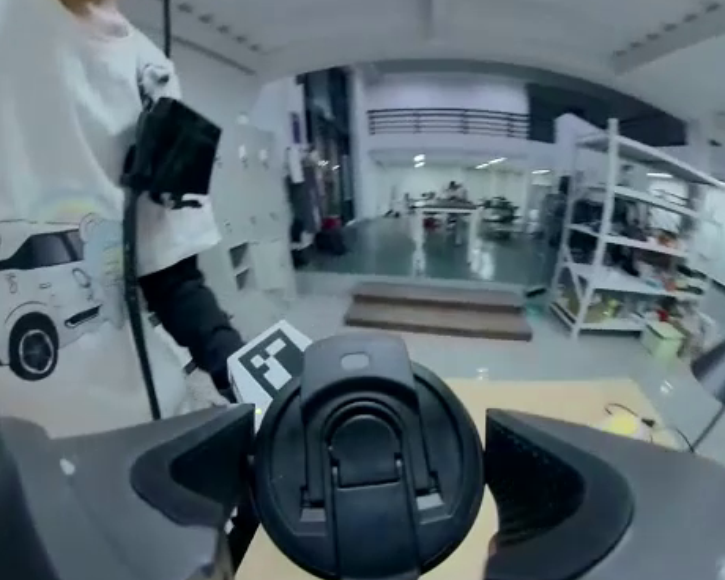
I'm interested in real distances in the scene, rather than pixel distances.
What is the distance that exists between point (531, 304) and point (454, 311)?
1021 millimetres

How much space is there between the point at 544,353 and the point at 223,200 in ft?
8.739

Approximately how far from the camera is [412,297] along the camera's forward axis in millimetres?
2209

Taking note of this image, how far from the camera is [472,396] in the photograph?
551mm

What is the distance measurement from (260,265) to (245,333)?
551 millimetres

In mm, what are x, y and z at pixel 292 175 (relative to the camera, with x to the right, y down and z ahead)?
(-824, -1339, 2571)

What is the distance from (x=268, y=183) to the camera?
1.901 meters

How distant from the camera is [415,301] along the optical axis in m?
2.196

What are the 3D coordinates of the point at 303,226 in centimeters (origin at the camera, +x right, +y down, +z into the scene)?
(-73.9, -79.9, 286.4)

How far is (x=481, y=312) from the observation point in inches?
80.39

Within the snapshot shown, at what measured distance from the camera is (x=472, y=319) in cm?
196.0

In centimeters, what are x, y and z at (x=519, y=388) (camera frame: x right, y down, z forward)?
(43.0, 27.0, 54.7)

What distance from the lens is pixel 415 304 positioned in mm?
2202

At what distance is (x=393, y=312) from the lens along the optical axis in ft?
6.983

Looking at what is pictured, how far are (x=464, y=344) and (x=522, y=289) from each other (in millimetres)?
1045

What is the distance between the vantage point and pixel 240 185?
61.45 inches
